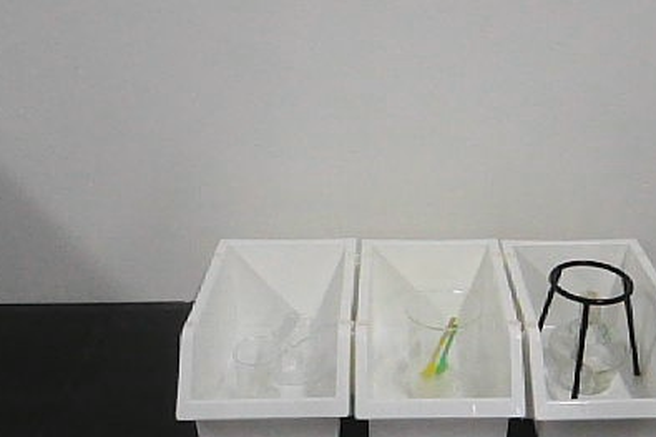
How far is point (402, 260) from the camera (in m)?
0.919
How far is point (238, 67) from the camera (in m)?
0.892
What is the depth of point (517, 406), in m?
0.738
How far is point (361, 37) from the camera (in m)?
0.887
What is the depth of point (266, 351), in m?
0.897
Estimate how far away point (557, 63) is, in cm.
90.2
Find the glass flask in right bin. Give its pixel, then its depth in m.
(600, 369), 0.863 m
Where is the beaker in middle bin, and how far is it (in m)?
(439, 324), 0.938 m
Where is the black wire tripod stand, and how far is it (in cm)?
(553, 278), 92.1 cm
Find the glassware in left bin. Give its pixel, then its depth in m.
(279, 364), 0.876 m
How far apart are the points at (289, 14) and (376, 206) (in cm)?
24.1
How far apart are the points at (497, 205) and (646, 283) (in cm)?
20.3
